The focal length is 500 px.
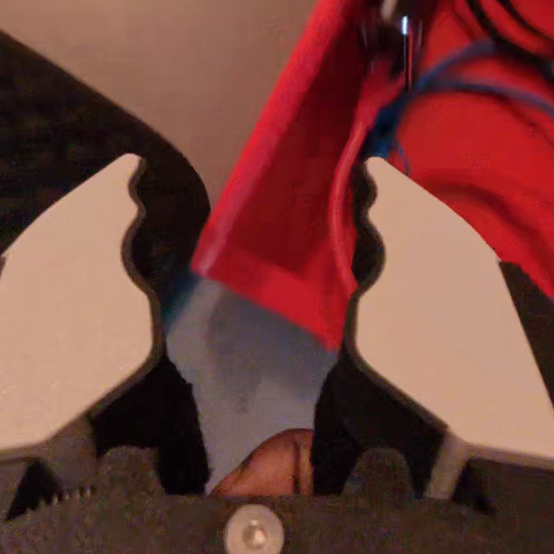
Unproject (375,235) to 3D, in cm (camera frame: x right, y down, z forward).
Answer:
(1.9, -0.9, 9.9)

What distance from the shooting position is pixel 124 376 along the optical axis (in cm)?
7.2

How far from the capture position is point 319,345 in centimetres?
26.1

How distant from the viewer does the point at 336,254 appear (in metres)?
0.214

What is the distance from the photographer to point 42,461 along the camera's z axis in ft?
0.212

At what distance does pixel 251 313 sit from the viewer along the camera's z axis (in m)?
0.253

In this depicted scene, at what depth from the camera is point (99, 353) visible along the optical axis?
2.96 inches

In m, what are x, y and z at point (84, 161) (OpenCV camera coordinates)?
(-0.085, -0.052, 0.211)

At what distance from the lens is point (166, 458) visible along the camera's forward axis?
0.793ft

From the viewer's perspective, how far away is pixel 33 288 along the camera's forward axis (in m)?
0.084

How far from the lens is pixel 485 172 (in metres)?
0.265

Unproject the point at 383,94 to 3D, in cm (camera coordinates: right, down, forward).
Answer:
(4.6, -8.0, 20.7)
